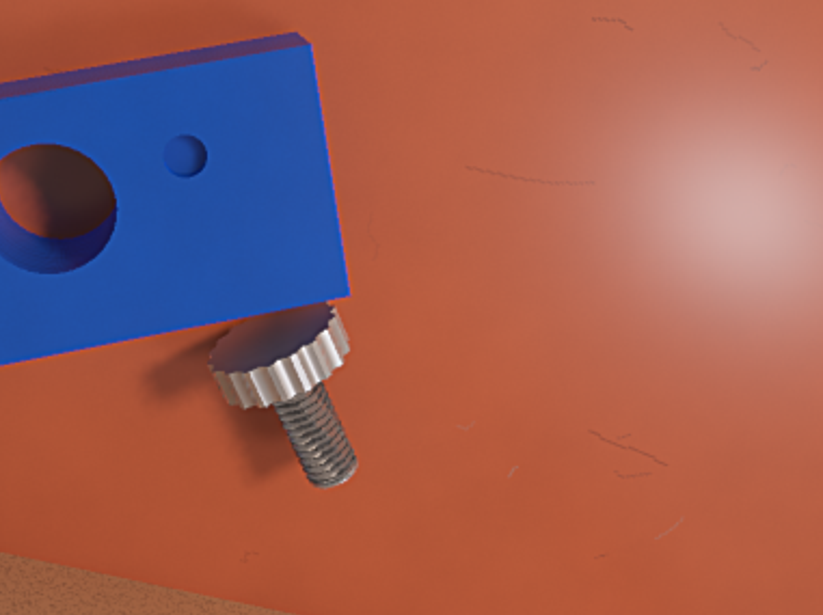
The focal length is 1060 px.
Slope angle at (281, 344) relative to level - 90°
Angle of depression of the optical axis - 65°
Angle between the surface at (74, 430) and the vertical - 90°
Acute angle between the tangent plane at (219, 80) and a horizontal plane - 0°
